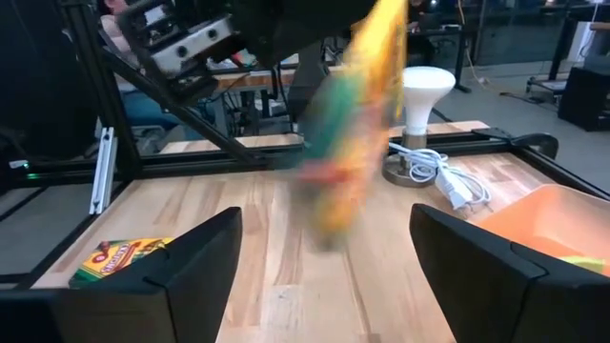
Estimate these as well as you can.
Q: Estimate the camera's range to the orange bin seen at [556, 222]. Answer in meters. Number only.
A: 0.36
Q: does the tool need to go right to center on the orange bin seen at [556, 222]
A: Yes
